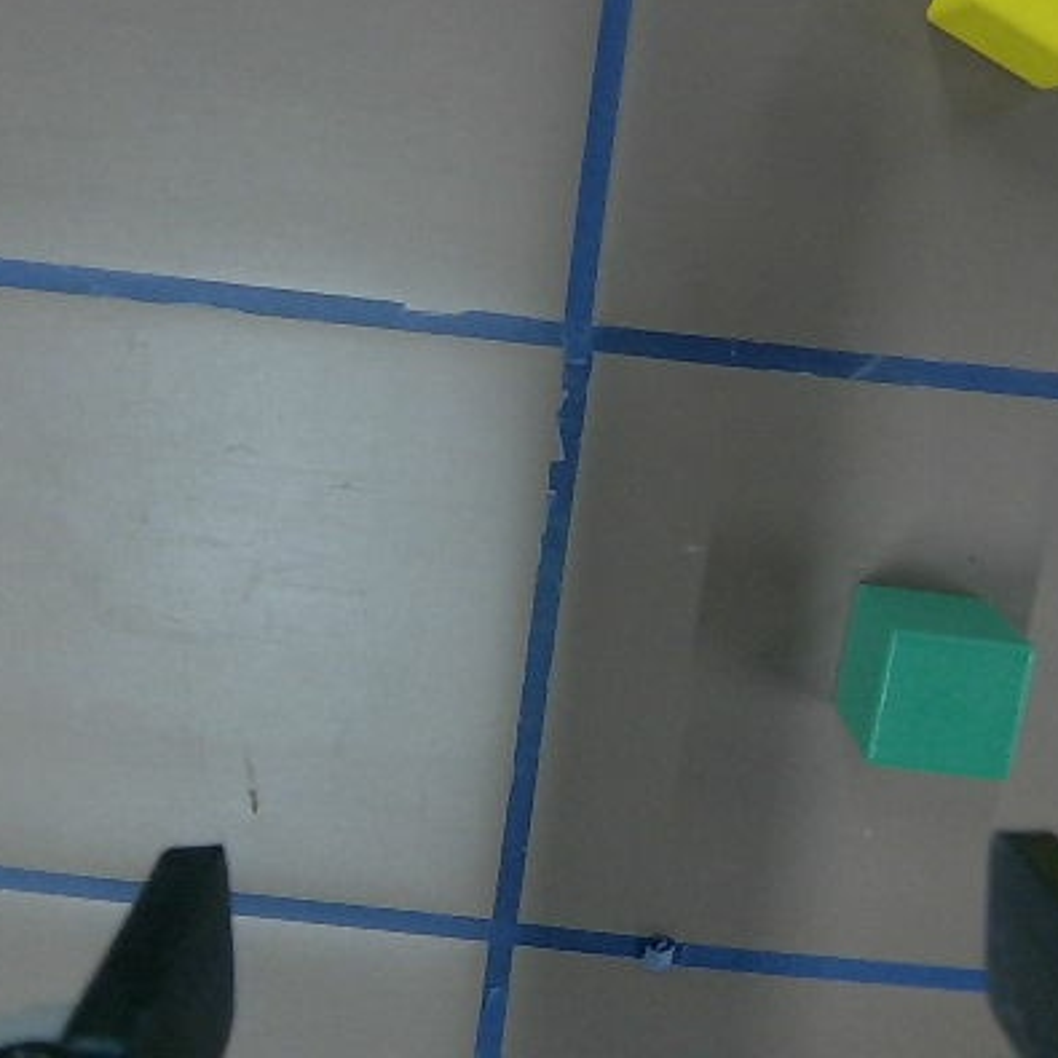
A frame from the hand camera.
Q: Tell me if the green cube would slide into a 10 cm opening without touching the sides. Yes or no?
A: Yes
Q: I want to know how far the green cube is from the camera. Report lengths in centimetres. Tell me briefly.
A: About 41.3 cm from the camera.
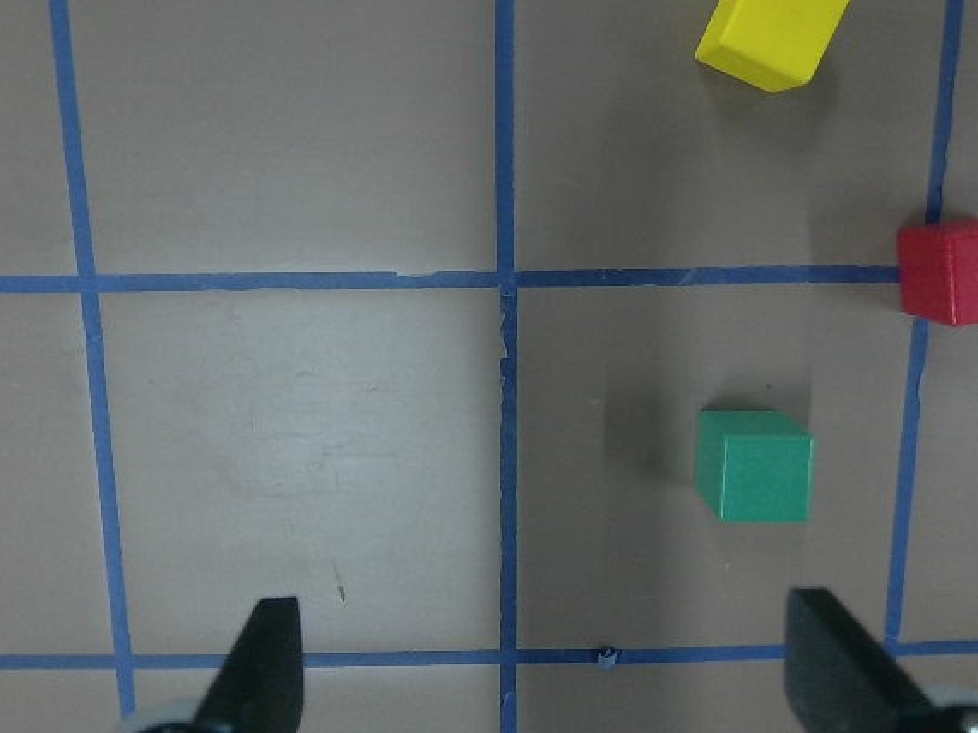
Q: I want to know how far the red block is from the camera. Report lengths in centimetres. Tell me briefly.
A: About 40.5 cm from the camera.
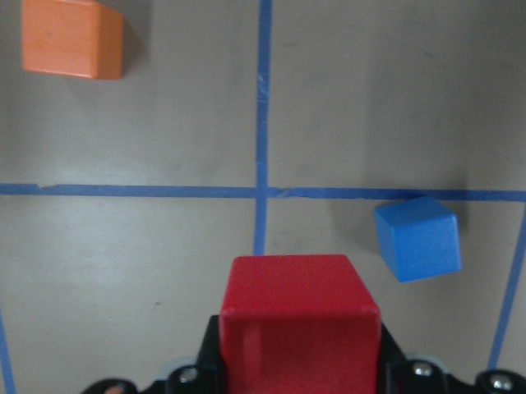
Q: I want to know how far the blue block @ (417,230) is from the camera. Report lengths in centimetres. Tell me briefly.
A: About 28.4 cm from the camera.
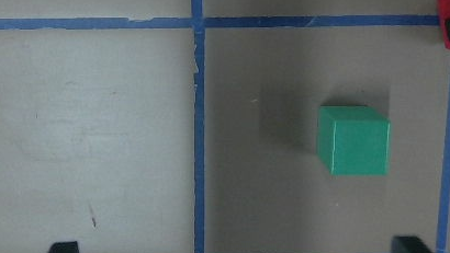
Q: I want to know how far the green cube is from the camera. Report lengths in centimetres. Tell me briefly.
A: About 43.0 cm from the camera.
